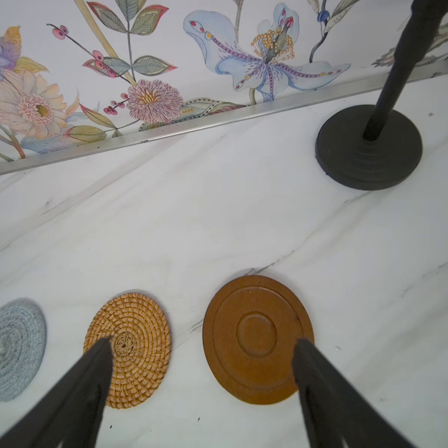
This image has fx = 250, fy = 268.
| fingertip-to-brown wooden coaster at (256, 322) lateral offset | 5 centimetres right |
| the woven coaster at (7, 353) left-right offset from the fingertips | 24 centimetres left |
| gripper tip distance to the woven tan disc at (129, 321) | 22 centimetres |
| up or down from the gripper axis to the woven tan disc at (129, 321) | down |
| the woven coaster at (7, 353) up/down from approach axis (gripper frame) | 19 centimetres down |
